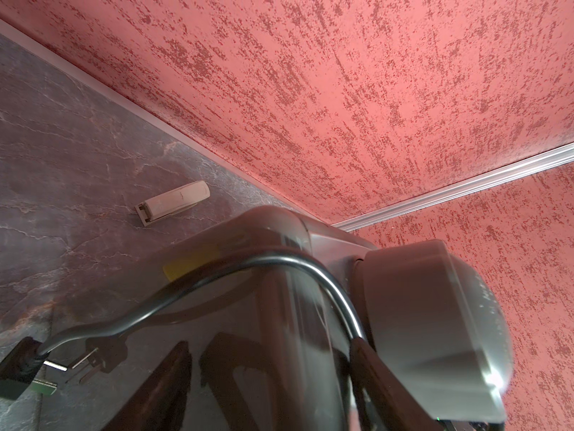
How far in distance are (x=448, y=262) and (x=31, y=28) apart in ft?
1.57

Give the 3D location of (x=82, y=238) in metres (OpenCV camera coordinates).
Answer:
(-0.229, 0.024, 0.254)

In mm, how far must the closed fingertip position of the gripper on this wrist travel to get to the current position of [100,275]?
262

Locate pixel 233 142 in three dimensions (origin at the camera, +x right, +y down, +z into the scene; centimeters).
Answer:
(-11.1, -14.0, 49.1)

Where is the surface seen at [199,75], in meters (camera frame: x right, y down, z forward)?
(-0.133, -0.197, 0.354)

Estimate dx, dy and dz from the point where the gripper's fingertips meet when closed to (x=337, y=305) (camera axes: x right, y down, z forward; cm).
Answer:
(2.6, -1.7, 0.1)

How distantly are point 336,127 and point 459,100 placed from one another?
0.22 meters

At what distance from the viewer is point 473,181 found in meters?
0.77

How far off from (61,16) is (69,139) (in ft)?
0.45

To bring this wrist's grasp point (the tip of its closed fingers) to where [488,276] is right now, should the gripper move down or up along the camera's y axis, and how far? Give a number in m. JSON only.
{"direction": "down", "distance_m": 0.108}

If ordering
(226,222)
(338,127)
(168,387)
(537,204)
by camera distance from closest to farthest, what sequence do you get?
(168,387), (226,222), (338,127), (537,204)

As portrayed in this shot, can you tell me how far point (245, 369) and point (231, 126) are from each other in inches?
17.02

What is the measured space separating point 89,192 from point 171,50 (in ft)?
0.68

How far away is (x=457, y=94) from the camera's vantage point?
0.45m

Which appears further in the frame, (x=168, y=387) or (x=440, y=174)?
(x=440, y=174)

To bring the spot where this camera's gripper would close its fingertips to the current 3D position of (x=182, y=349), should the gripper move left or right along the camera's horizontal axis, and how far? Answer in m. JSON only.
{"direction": "left", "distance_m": 0.031}

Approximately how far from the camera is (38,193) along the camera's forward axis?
0.23m

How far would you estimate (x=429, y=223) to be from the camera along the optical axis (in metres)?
0.83

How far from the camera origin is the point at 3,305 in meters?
0.19

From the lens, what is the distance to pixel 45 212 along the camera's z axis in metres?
0.23

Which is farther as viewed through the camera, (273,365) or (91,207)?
(91,207)

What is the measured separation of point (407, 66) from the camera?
38.6 centimetres

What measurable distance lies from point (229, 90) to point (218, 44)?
0.224 ft

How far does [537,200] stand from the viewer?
706 mm

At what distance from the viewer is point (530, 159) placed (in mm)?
711

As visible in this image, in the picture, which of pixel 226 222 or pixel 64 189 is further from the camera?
pixel 64 189

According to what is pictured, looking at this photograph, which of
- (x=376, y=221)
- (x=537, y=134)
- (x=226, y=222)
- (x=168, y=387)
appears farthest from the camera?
(x=376, y=221)
